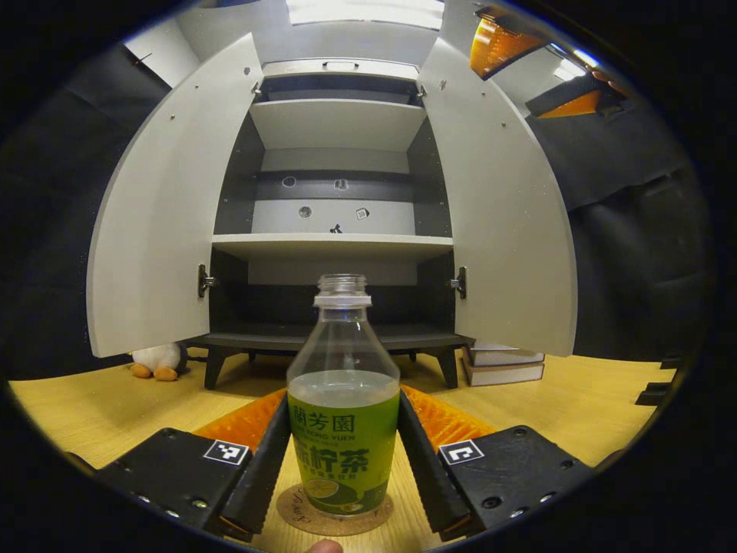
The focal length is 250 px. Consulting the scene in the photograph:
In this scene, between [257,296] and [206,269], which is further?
[257,296]

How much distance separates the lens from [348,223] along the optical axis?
26.85 inches

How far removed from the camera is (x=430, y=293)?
568mm

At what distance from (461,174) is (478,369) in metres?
0.422

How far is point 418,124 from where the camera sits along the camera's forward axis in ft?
1.865

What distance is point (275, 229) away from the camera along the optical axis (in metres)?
0.648

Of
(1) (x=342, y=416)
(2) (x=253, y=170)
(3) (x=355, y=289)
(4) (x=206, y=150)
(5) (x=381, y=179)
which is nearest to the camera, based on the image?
(1) (x=342, y=416)

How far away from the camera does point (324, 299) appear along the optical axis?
0.119 meters

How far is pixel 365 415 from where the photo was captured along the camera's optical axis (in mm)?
95

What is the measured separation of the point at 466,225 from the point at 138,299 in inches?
19.23

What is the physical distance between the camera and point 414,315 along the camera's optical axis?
0.661 m

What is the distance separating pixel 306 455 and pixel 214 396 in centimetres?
37.2

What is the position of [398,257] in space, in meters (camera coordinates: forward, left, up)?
(0.563, -0.071, 0.049)

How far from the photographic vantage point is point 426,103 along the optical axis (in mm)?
469

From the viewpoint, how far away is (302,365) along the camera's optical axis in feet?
0.364

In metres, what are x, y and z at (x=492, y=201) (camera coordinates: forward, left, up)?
(0.316, -0.186, 0.125)

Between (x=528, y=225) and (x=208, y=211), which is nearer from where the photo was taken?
(x=528, y=225)

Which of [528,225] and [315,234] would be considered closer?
[528,225]

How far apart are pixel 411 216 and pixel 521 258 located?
0.486 m

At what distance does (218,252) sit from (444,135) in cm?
53.2

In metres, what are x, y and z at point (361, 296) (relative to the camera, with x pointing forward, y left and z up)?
(0.121, 0.004, -0.011)

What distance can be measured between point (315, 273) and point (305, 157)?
42.6 centimetres

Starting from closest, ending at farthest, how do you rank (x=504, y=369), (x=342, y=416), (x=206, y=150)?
(x=342, y=416) → (x=206, y=150) → (x=504, y=369)
